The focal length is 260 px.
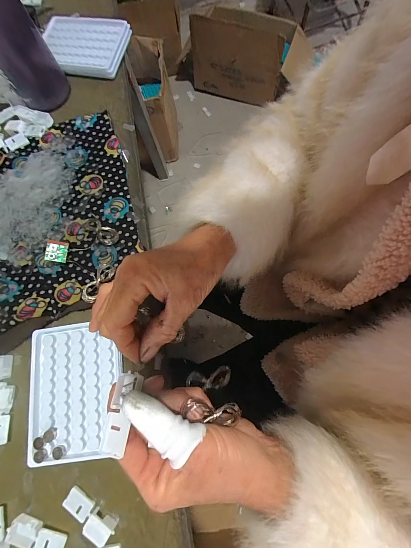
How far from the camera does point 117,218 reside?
32.6cm

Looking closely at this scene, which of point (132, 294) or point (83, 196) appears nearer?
point (132, 294)

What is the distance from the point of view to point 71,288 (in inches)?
12.08

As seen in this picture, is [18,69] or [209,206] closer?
[209,206]

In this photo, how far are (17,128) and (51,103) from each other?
63 mm

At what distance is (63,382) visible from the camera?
0.893 feet

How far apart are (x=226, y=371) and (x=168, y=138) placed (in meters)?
1.04

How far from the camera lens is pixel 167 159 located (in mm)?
1135

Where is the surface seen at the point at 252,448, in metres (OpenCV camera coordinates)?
(0.035, 0.130, 0.195)

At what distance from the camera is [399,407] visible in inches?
6.68

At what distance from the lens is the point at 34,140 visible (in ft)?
1.21

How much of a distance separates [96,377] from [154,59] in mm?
1214

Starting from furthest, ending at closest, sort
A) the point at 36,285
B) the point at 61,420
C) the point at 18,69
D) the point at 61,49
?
the point at 61,49
the point at 18,69
the point at 36,285
the point at 61,420

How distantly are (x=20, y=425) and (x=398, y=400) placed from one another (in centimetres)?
35.5

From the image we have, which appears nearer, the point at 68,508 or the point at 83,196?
the point at 68,508

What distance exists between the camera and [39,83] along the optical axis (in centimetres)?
36.6

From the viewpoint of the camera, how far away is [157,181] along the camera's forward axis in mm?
1167

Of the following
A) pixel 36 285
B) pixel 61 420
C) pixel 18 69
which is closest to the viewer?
pixel 61 420

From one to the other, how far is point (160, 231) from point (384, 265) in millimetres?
990

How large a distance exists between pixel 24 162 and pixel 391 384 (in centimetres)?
47.7

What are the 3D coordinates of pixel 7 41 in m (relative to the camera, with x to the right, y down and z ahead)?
(-0.243, -0.286, 0.320)

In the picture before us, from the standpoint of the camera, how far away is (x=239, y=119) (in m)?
1.26

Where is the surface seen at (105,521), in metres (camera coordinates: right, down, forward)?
(-0.094, 0.231, 0.244)
